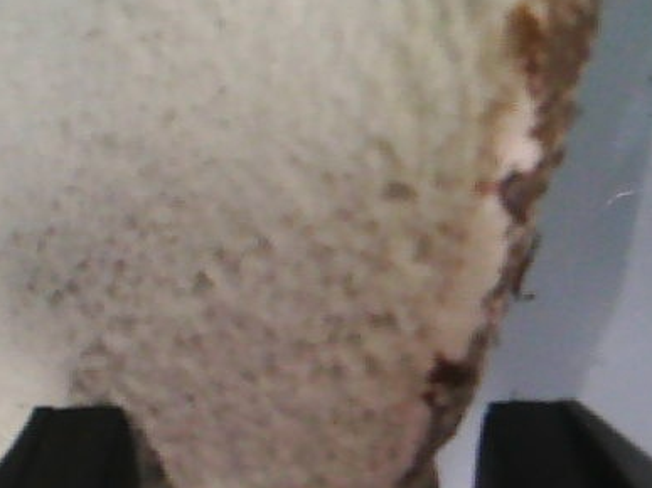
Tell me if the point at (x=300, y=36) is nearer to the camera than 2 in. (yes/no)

No.

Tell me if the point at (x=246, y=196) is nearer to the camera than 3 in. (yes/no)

No.

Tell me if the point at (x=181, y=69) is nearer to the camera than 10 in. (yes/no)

Yes.

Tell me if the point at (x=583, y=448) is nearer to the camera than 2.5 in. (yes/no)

No.

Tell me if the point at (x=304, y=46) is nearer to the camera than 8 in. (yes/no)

Yes.

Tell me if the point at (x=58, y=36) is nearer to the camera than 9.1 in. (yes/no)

Yes.

